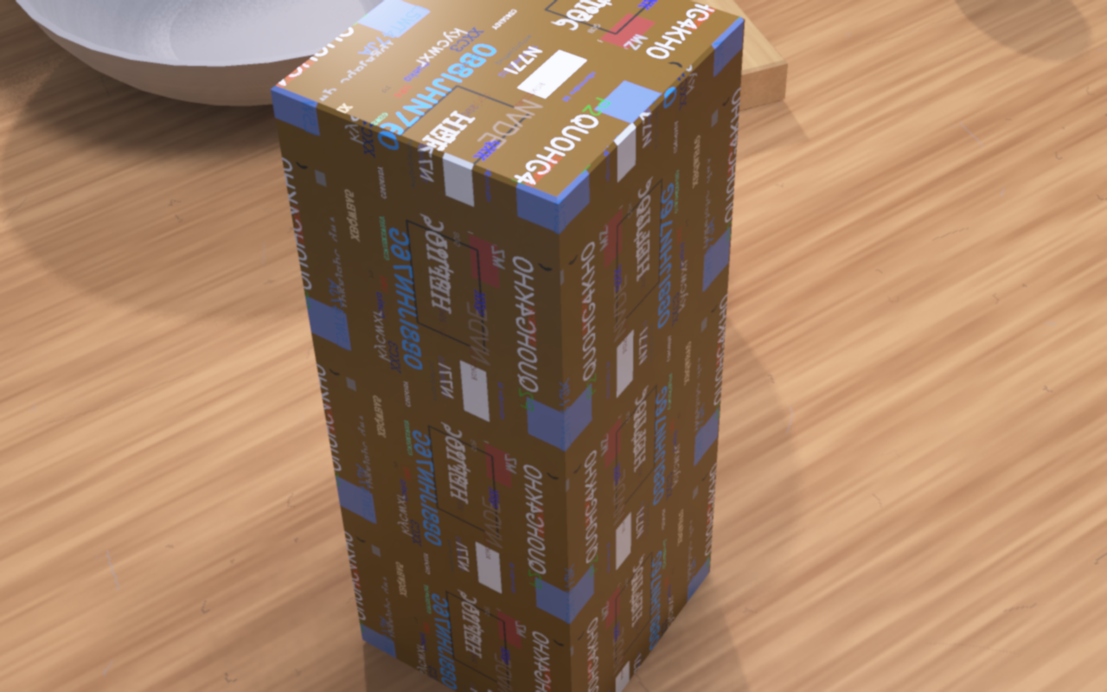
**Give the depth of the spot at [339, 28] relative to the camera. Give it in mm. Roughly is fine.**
675 millimetres

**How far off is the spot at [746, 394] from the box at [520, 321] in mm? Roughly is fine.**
203 millimetres

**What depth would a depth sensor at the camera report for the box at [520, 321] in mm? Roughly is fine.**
342 millimetres

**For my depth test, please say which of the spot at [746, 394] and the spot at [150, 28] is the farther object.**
the spot at [150, 28]

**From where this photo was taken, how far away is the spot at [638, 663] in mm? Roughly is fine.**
457 millimetres

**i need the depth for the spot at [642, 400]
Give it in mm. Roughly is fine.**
387 millimetres

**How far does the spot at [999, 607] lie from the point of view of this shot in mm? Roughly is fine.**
472 millimetres

